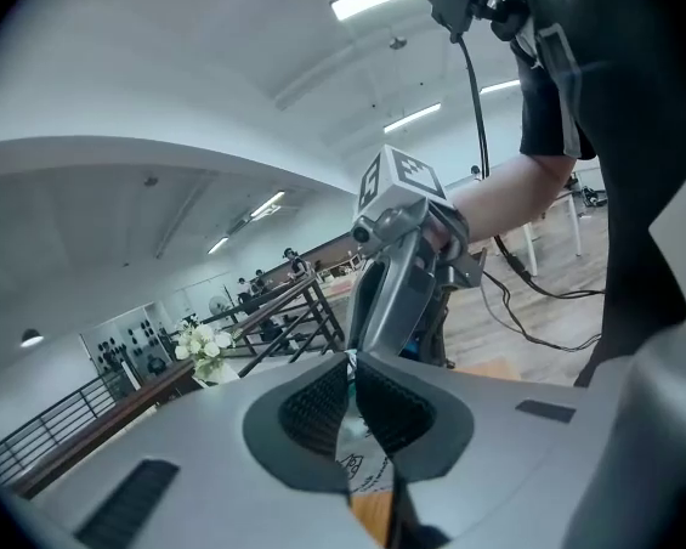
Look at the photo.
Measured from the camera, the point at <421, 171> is 15 cm away.
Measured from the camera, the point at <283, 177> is 194 cm away.
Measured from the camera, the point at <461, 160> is 323 cm away.
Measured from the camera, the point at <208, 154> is 100 cm away.
